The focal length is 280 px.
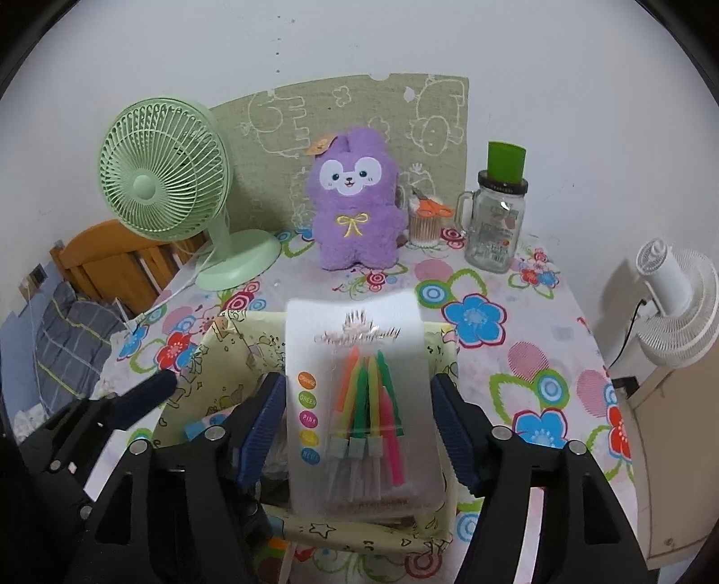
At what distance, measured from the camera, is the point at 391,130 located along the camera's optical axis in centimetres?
38.0

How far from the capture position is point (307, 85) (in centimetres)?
33.4

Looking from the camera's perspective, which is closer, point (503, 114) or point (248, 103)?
point (503, 114)

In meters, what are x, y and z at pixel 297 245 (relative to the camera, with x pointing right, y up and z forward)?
(-0.108, 0.114, 0.487)

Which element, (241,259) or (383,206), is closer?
(383,206)

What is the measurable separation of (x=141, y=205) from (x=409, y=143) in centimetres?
41.1

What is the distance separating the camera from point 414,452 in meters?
0.11

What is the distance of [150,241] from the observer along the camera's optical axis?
54.1 cm

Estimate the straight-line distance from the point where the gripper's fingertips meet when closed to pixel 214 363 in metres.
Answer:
0.14

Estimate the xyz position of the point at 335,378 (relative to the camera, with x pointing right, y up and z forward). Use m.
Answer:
(-0.010, -0.033, 0.125)

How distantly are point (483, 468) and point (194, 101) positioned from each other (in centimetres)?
38.4

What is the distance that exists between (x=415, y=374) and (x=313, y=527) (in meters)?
0.10

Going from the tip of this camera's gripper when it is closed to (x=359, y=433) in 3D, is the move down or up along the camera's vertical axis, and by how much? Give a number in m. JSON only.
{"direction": "down", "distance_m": 0.019}

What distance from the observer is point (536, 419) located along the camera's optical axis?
0.21 m

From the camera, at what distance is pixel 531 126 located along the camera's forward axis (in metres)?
0.32

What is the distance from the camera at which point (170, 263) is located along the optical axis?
23.96 inches

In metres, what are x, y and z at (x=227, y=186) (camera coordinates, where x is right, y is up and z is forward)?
(-0.165, 0.155, 0.300)

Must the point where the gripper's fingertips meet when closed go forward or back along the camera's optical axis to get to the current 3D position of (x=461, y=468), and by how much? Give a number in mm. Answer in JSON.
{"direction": "back", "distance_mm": 58}

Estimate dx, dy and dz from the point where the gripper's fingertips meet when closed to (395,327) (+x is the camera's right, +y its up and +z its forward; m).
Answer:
(0.018, 0.027, 0.009)

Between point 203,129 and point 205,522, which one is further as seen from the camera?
point 203,129

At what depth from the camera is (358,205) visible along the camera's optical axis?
1.191 feet

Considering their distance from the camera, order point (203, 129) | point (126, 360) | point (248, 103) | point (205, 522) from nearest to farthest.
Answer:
point (205, 522), point (203, 129), point (126, 360), point (248, 103)

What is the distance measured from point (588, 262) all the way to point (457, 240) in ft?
1.19

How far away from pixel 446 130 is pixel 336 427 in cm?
44.9

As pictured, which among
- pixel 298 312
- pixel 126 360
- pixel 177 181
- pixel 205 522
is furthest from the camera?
pixel 126 360

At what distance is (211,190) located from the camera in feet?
0.95

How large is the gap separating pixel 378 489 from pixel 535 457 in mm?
68
